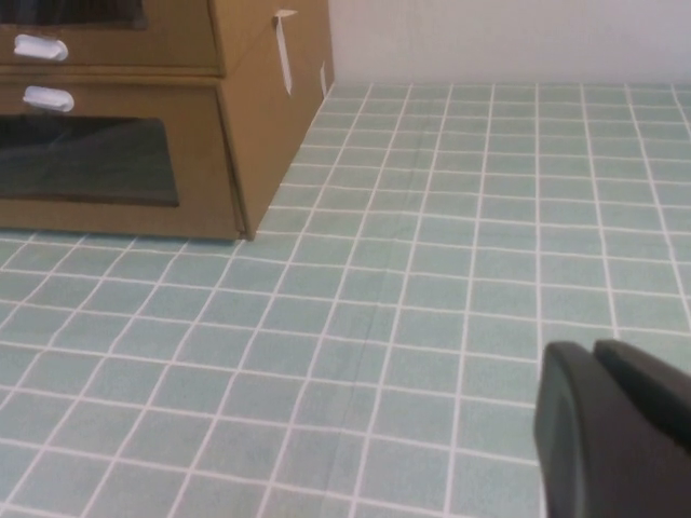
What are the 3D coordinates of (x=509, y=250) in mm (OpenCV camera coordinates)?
(137, -12, 519)

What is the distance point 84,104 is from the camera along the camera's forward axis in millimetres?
509

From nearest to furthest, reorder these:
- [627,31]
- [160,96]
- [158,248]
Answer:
[160,96] → [158,248] → [627,31]

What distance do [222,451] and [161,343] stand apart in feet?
0.367

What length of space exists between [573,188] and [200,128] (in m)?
0.329

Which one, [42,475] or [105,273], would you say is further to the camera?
[105,273]

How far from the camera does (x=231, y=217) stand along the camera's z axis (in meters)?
0.540

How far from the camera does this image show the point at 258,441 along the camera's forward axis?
388 millimetres

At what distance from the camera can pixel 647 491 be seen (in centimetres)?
6.5

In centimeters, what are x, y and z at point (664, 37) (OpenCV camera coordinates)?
(36.2, -25.4, 72.6)

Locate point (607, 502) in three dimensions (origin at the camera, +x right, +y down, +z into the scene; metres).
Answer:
(0.026, 0.023, 0.063)

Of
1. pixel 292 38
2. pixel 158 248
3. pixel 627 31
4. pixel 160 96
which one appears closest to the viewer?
pixel 160 96

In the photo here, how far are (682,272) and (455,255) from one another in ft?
0.537

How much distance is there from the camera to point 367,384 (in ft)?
1.367

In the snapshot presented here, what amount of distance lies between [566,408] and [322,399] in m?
0.319

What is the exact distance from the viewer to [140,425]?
40.5cm

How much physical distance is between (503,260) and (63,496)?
34.3 centimetres

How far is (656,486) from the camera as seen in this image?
67mm

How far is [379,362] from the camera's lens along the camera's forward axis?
432mm

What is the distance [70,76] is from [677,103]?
604 millimetres

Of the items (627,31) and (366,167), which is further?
(627,31)

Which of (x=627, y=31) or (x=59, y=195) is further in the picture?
(x=627, y=31)

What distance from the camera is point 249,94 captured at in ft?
1.731
